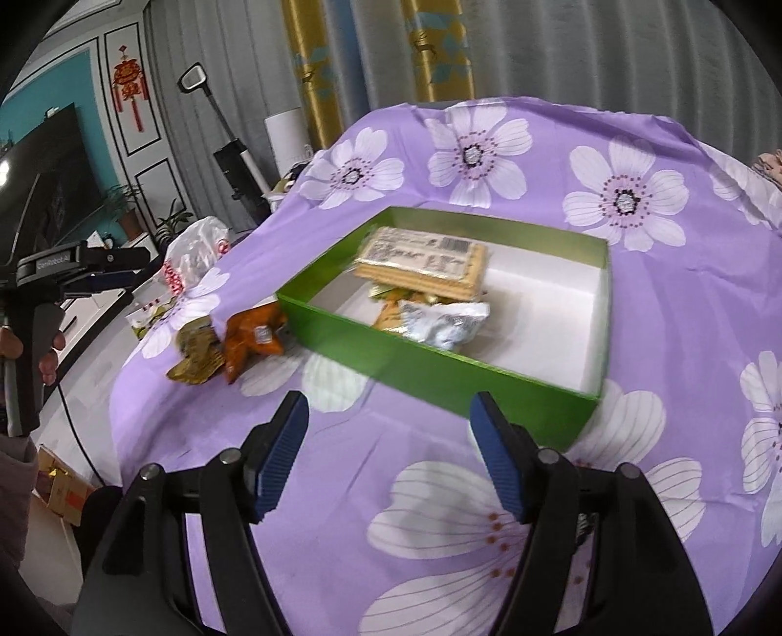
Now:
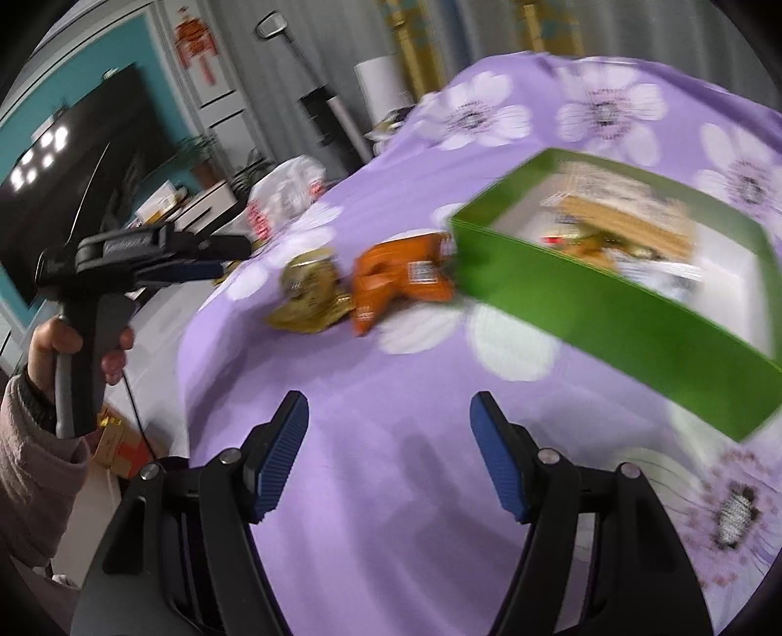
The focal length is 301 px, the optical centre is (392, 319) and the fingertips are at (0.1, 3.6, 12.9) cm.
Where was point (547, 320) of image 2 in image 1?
[360, 364]
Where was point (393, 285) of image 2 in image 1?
[245, 345]
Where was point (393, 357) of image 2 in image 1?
[250, 399]
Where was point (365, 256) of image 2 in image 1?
[230, 322]
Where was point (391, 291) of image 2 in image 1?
[244, 349]
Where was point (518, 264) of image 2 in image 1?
[327, 325]
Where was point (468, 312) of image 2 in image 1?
[304, 361]
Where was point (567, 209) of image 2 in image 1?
[363, 272]
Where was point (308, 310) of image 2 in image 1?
[193, 366]
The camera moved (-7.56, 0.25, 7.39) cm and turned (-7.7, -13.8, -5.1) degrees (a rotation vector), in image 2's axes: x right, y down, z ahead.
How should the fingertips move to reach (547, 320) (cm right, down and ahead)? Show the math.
In image 1: (360, 364)
Lens distortion: too large to triangulate
Depth by eye ≈ 18.4 cm
Right of the camera ≈ 10.4 cm
Down from the camera ≈ 0.0 cm
Offset = (right, down, depth) - fingertips = (10.4, 0.0, 18.4) - (0.1, 3.6, 12.9) = (10.3, -3.6, 5.5) cm
Between the fingers? no
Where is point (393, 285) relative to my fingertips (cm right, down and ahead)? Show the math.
In image 1: (245, 345)
Lens distortion: too large to triangulate
Depth by eye ≈ 21.9 cm
Right of the camera = (x - centre x) × depth / focal length = (393 - 392) × 21.9 / 301 = 0.1 cm
Down from the camera = (y - centre y) × depth / focal length = (285 - 319) × 21.9 / 301 = -2.5 cm
Offset = (right, down, depth) - fingertips = (0.1, -2.5, 21.9) - (0.1, 3.6, 12.9) = (0.0, -6.1, 9.0) cm
Between the fingers? no
